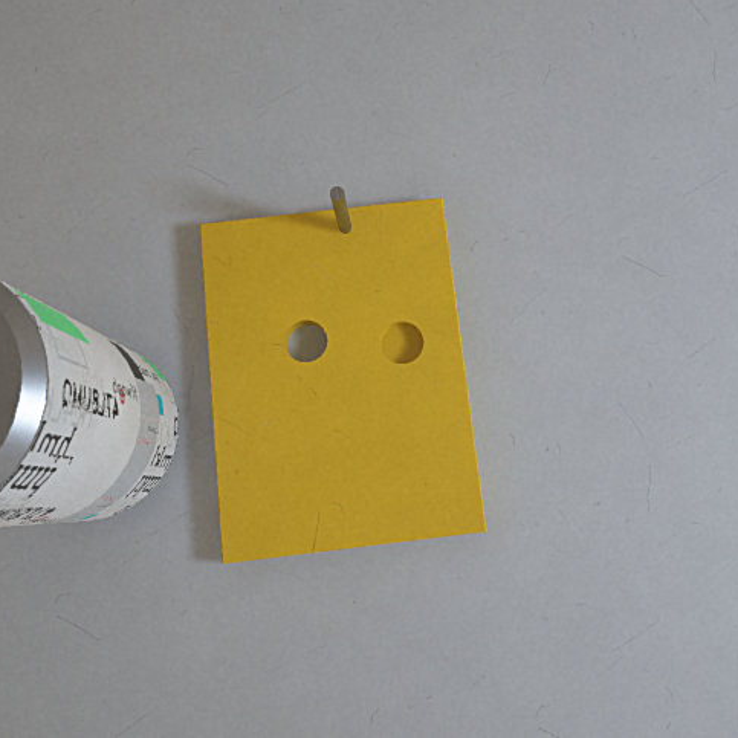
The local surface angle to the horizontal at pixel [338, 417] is 0°.
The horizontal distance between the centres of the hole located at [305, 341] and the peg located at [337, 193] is 5 cm.
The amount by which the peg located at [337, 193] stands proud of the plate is 4 cm.
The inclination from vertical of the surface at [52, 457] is 0°.
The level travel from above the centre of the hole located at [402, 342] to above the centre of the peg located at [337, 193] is 5 cm.
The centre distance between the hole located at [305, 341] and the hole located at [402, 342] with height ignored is 4 cm.
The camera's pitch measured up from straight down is 9°.
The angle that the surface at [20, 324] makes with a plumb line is 45°.
